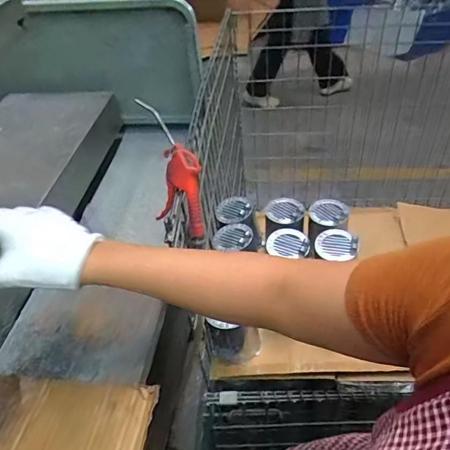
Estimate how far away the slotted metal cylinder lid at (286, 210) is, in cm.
90.5
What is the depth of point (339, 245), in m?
0.824
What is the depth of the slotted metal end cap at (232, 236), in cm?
89.3
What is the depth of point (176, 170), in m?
0.572
